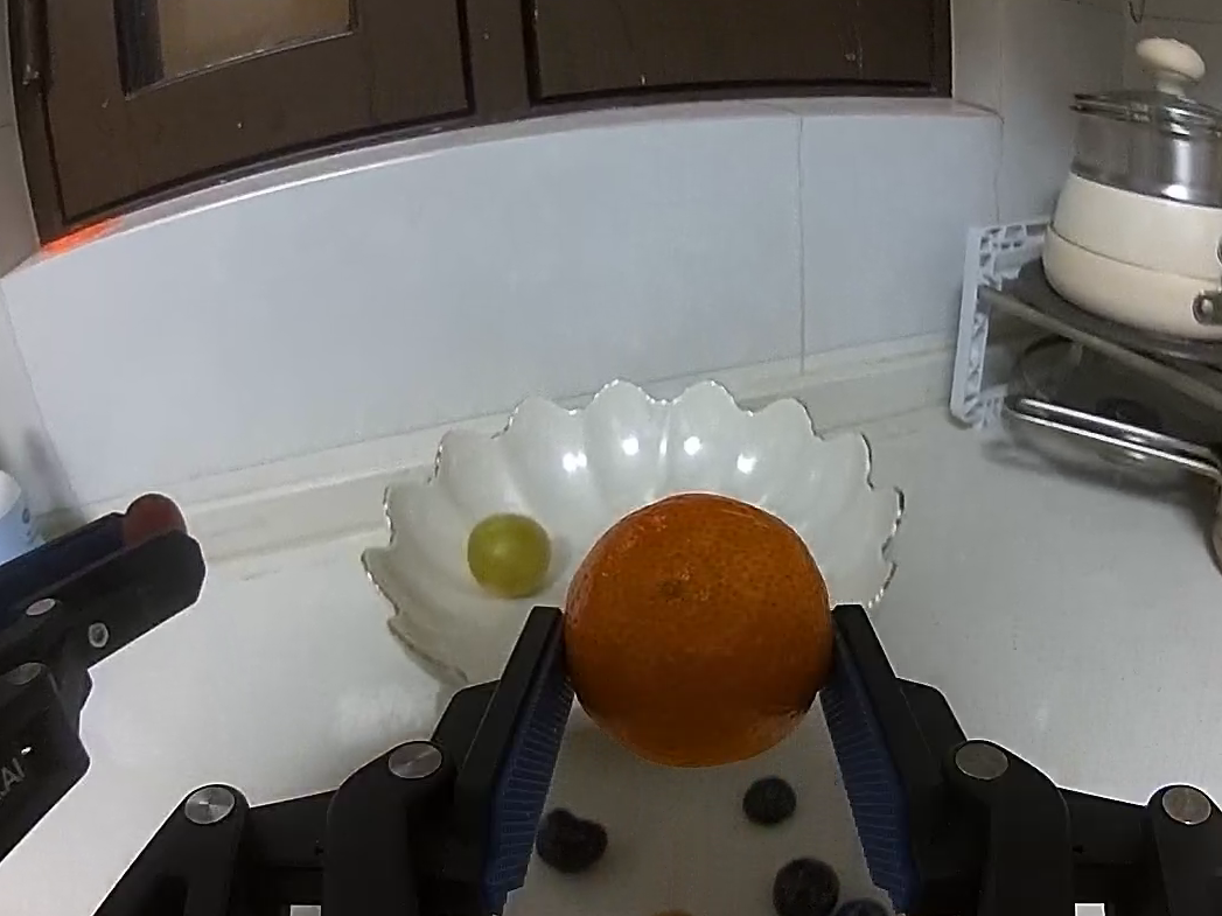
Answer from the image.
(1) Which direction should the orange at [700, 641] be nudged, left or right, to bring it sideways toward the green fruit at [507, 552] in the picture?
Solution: left
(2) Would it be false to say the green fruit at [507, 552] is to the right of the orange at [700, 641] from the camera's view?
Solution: yes
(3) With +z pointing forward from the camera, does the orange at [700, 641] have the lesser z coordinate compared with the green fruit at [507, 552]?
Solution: yes
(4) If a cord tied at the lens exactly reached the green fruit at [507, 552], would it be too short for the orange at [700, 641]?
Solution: no
